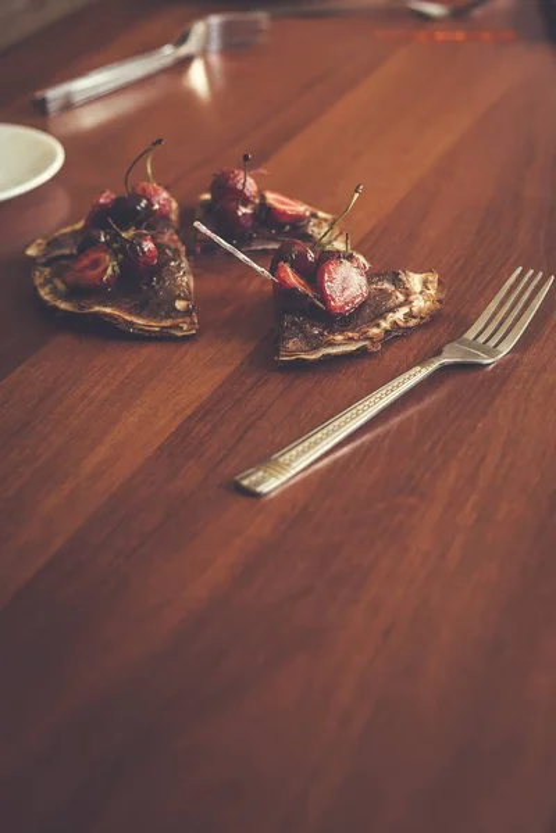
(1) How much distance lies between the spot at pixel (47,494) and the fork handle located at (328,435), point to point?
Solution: approximately 4.4 inches
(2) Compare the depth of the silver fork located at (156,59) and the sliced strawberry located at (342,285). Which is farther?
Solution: the silver fork
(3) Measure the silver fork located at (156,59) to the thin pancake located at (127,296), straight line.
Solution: approximately 11.6 inches
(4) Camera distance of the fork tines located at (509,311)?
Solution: approximately 26.4 inches
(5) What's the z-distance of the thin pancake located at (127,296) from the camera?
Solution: approximately 26.3 inches
